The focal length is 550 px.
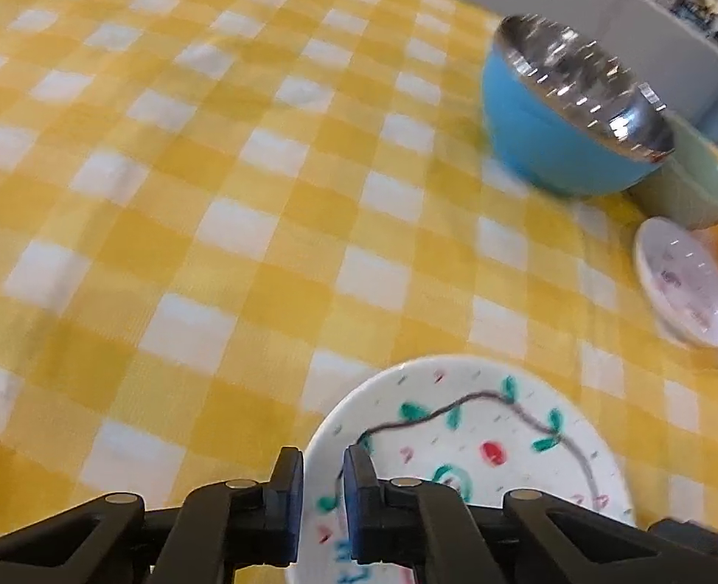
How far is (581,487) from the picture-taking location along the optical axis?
0.655 ft

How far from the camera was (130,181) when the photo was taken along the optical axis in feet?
0.74

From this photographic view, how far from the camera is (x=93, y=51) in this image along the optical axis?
27.1 cm

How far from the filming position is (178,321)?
0.650 ft

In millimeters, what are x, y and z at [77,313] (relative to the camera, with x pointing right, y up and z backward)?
(-104, -7, -186)

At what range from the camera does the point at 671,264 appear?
0.33 m

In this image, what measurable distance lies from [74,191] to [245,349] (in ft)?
0.35

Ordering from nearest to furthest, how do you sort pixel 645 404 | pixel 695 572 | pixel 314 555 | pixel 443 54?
pixel 695 572
pixel 314 555
pixel 645 404
pixel 443 54

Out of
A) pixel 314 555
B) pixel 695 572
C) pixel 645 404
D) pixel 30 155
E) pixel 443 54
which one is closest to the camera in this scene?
pixel 695 572

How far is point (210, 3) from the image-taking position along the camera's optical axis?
1.088ft

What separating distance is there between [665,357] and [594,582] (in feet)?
0.85

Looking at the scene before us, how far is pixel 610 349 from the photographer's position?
26.6 cm

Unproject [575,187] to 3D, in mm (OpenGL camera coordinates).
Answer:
(125, 61, -297)

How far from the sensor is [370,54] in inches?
13.68

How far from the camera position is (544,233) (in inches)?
11.73

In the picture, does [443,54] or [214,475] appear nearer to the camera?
[214,475]

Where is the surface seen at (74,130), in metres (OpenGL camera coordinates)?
(-0.136, 0.081, -0.234)

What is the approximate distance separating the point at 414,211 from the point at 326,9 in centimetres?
20.2

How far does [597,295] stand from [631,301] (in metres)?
0.03

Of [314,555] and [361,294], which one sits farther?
[361,294]

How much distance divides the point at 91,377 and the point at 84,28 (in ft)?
0.77

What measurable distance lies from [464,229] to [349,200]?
61 mm
